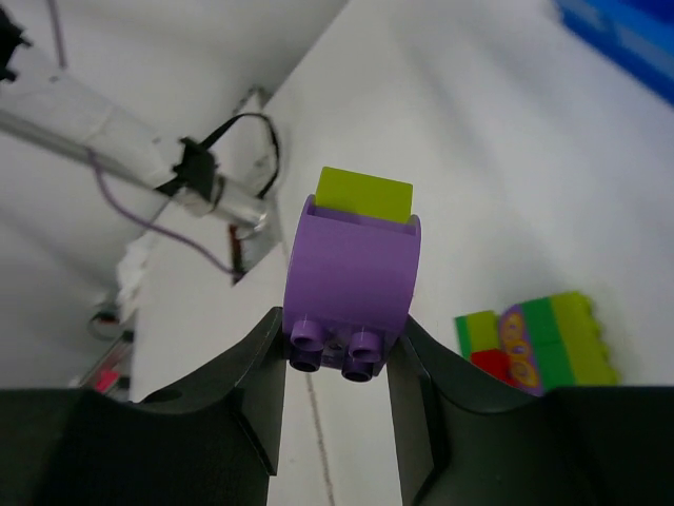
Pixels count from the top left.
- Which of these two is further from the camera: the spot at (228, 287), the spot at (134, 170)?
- the spot at (228, 287)
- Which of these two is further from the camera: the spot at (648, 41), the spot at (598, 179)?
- the spot at (598, 179)
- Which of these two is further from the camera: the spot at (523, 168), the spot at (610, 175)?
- the spot at (523, 168)
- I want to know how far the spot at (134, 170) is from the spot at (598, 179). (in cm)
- about 50.5 cm
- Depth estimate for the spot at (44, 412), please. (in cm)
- about 3.3 cm
